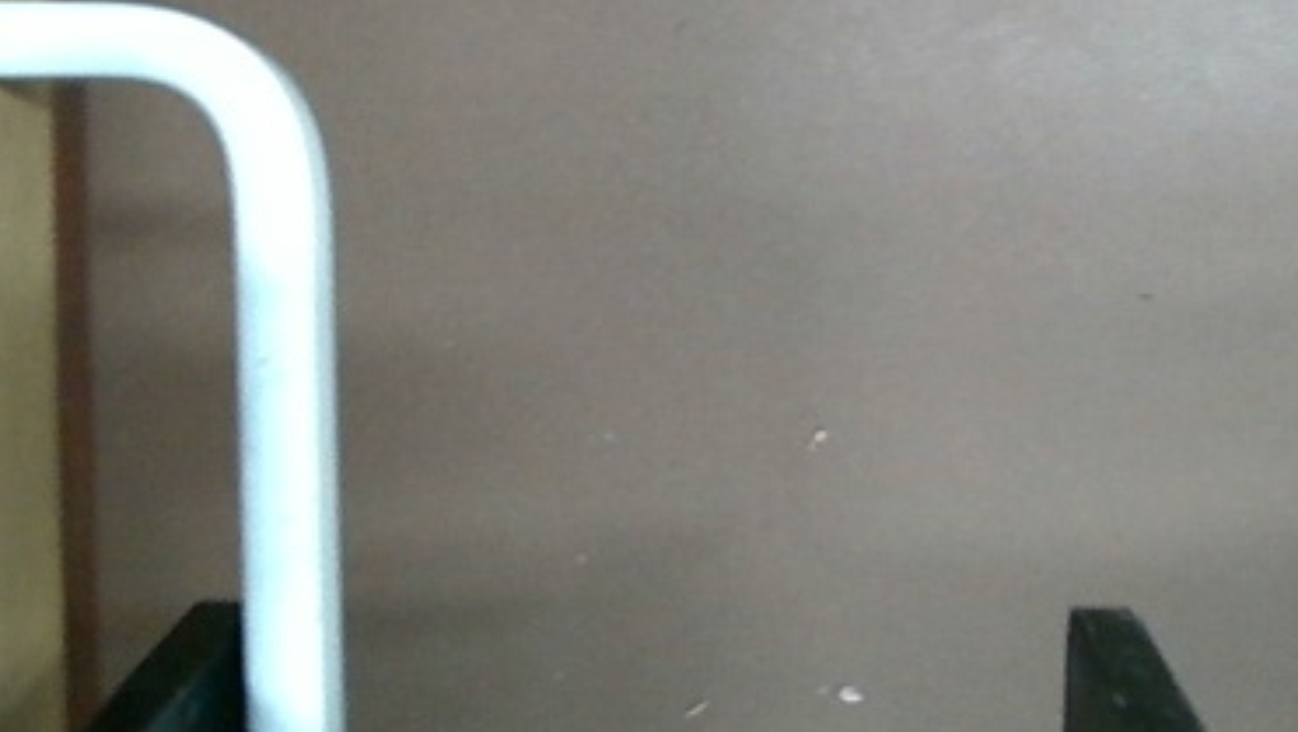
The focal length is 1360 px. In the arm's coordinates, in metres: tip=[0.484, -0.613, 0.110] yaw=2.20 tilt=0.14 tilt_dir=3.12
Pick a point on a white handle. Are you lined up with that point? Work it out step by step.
White handle: pixel (22, 40)
Where the gripper would land: (655, 484)
Error right in the image ~ -0.063 m
Error up in the image ~ 0.076 m
Image right, in the arm's axes = (cos(yaw), sin(yaw)) = (cos(2.20), sin(2.20)) = (-0.589, 0.808)
Image up, in the arm's axes = (-sin(yaw), cos(yaw)) = (-0.808, -0.589)
Move = error right * image right + error up * image up = -0.063 * (-0.589, 0.808) + 0.076 * (-0.808, -0.589) = (-0.024, -0.096) m
Goal = tip + move = (0.484, -0.613) + (-0.024, -0.096) = (0.460, -0.709) m
Distance to move = sqrt((-0.024)**2 + (-0.096)**2) = 0.099 m
Lined up (within 0.02 m)? 0.099 >= 0.02, so no
